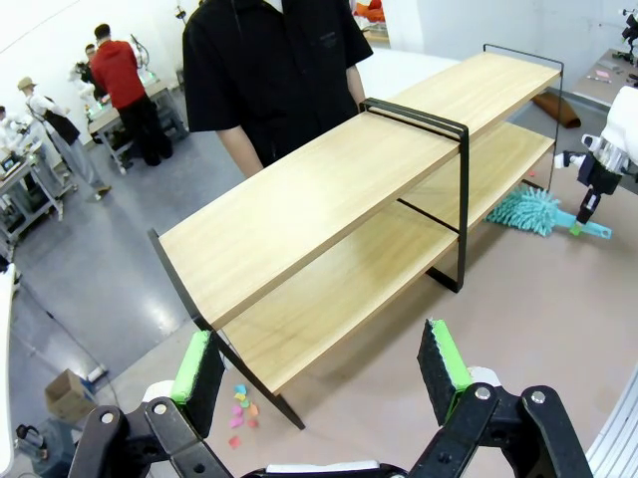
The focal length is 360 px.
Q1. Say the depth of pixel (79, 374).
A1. The distance from the camera to pixel (79, 374) is 71 in.

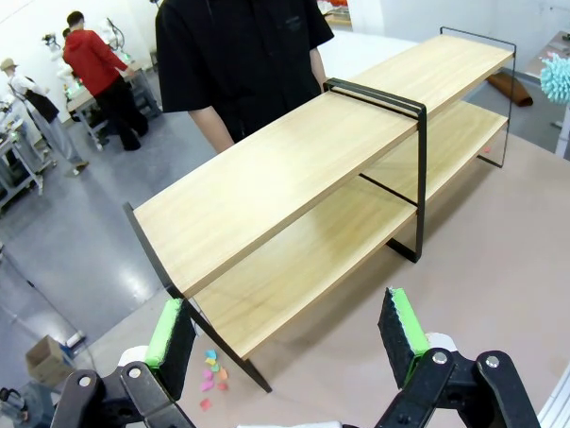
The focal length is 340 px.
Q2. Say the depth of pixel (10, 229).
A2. The distance from the camera to pixel (10, 229) is 119 in.

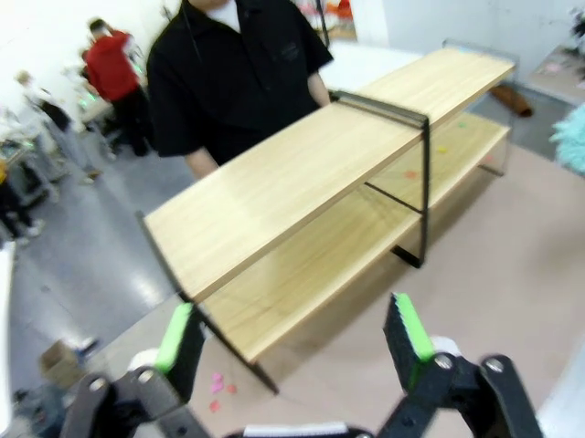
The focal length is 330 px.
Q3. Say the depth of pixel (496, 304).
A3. The distance from the camera to pixel (496, 304) is 22 in.

